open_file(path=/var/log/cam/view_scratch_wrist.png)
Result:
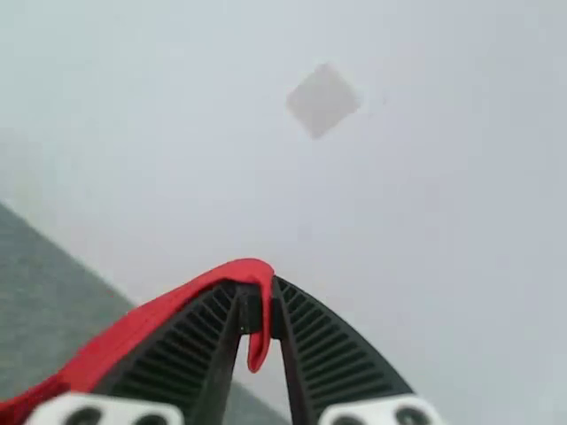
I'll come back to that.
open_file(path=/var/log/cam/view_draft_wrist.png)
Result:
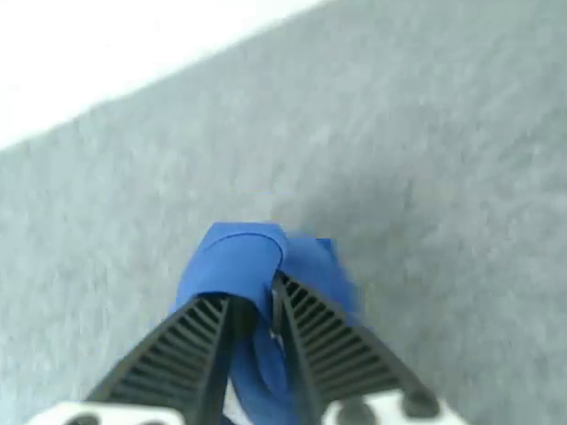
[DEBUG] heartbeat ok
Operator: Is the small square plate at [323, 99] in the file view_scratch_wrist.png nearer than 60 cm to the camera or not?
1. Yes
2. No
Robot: 1
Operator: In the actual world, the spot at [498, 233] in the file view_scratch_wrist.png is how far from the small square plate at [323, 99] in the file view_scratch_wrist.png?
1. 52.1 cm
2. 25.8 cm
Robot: 2
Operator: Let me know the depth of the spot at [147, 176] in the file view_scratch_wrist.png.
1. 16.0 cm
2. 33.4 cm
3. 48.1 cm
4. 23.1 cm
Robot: 3
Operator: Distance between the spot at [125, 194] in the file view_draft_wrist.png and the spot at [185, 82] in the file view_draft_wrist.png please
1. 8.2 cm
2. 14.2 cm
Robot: 2
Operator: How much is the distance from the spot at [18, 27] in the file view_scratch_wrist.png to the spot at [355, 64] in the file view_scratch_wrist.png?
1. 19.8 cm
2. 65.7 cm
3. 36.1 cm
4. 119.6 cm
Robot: 3
